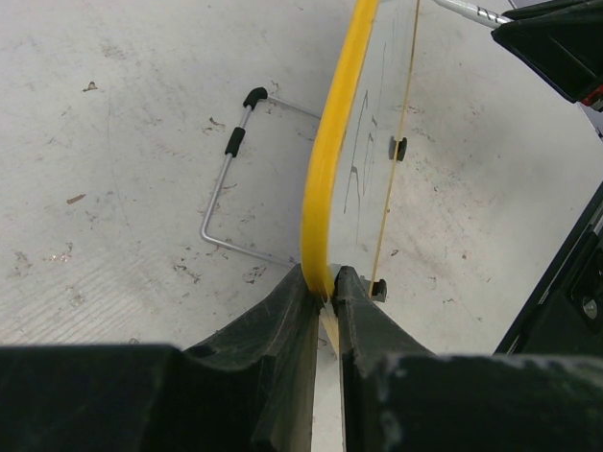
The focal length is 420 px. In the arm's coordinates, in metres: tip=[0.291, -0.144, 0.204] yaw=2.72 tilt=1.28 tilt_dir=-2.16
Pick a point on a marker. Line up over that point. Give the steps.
Marker: pixel (478, 14)
Going straight down, the gripper lands at: (204, 327)
Gap right in the picture: about 0.139 m
Gap up in the picture: about 0.221 m
Picture right, in the arm's axes = (cos(yaw), sin(yaw)) = (cos(2.72), sin(2.72)) = (-0.912, 0.409)
Picture up, in the arm's axes = (-sin(yaw), cos(yaw)) = (-0.409, -0.912)
Move = gap right * picture right + gap up * picture up = 0.139 * (-0.912, 0.409) + 0.221 * (-0.409, -0.912) = (-0.217, -0.145) m
Goal = tip + move = (0.291, -0.144) + (-0.217, -0.145) = (0.074, -0.289) m
Length of the move = sqrt((-0.217)^2 + (-0.145)^2) = 0.261 m
Lined up before moving (within 0.02 m)? 0.261 >= 0.02, so no
